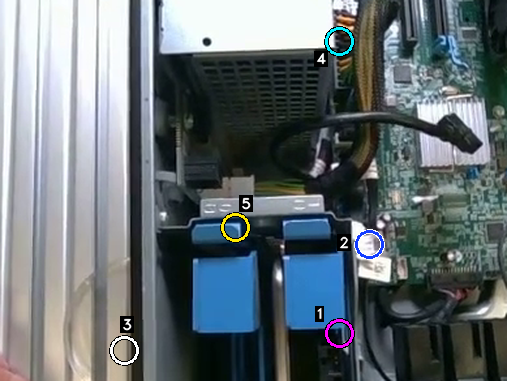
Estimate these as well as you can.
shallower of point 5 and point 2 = Point 5.
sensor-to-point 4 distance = 12.3 inches.
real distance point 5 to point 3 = 7.9 inches.
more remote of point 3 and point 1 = Point 3.
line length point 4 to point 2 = 5.2 inches.
